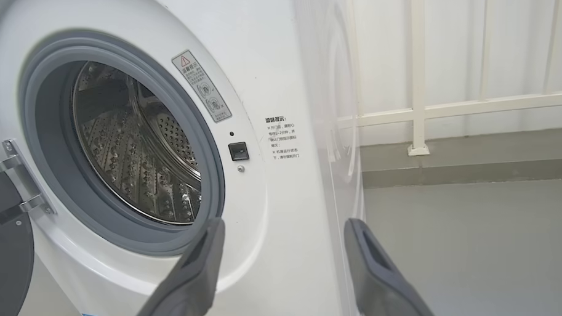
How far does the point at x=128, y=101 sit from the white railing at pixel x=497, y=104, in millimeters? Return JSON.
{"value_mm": 1078}
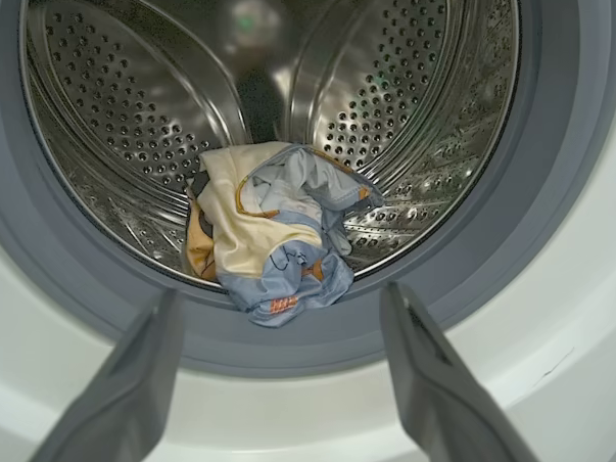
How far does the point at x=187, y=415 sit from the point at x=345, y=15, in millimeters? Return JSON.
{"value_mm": 406}
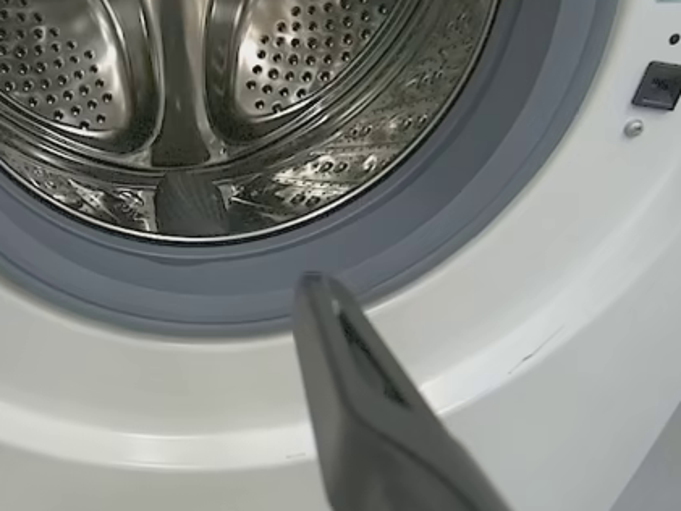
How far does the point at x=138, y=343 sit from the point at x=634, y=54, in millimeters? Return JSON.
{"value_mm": 273}
